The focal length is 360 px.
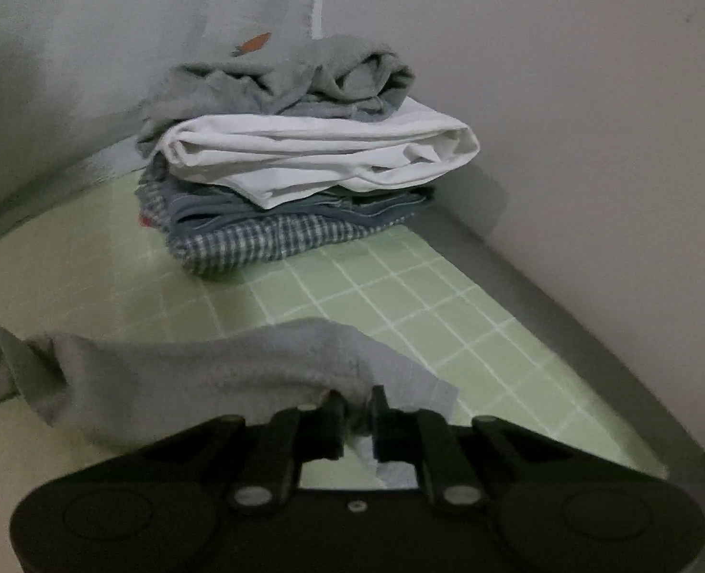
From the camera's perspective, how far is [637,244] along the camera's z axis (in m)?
0.210

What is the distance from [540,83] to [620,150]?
0.291 ft

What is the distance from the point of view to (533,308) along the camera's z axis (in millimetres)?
284

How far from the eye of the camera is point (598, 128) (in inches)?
8.17

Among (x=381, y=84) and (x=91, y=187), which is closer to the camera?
(x=381, y=84)

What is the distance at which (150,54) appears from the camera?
34.7 cm

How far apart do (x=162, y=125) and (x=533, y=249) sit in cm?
32.2

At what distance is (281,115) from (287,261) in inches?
5.12

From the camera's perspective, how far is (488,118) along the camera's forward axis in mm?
294

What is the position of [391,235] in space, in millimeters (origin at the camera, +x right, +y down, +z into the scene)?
(39, -51, 348)

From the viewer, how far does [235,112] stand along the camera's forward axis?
19.4 cm

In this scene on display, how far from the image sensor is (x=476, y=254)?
0.336 m

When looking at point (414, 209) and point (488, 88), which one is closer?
point (488, 88)

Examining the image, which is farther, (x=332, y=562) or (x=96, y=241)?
(x=96, y=241)

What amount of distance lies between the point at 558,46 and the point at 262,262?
1.038ft

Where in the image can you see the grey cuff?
(238, 371)

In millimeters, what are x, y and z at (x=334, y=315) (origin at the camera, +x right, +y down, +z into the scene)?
(-13, 21, 261)

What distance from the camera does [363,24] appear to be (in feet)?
1.238
